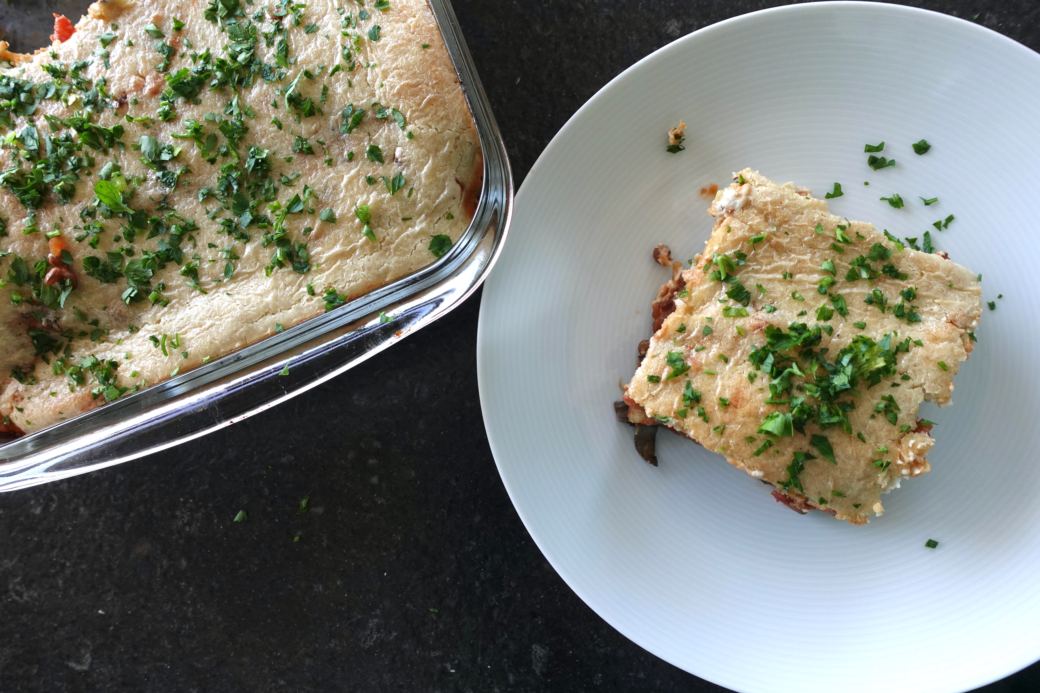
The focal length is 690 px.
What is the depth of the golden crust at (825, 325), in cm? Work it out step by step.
Opposite edges: (652, 313), (930, 449)
Actual size ≈ 12.4 cm
Size in the image = √((930 - 652)² + (449 - 313)²) = 309 px
Depth = focal length · actual size / size in the image = 690 · 12.4 / 309 = 27.7 cm
